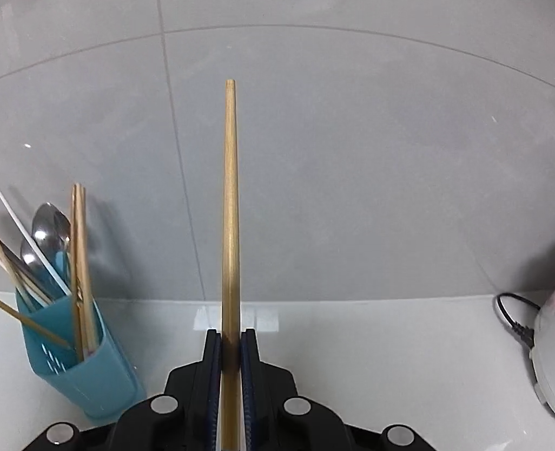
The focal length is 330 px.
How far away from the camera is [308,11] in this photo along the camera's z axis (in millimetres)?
231

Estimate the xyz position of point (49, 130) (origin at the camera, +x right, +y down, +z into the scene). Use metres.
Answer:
(-0.228, -0.105, 0.273)

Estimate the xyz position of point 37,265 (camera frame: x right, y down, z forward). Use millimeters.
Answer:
(-273, 40, 307)

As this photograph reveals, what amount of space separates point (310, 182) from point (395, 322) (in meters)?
0.24

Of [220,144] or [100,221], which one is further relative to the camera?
[100,221]

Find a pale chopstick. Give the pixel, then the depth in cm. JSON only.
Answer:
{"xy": [230, 204], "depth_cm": 13.7}

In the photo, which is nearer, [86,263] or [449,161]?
[86,263]

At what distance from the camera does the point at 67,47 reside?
0.23 metres

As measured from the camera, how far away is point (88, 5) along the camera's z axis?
0.21 metres

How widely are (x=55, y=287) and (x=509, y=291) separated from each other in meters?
0.68

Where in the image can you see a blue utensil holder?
[84, 356]

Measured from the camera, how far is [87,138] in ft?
0.94

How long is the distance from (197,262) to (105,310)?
0.17 metres

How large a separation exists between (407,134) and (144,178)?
0.27 meters

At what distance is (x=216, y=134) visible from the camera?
298mm

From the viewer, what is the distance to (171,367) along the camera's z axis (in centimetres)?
36.3

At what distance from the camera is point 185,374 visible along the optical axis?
0.298ft

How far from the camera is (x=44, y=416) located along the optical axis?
284 millimetres

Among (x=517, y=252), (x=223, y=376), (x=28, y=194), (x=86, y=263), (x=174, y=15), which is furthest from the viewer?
(x=517, y=252)
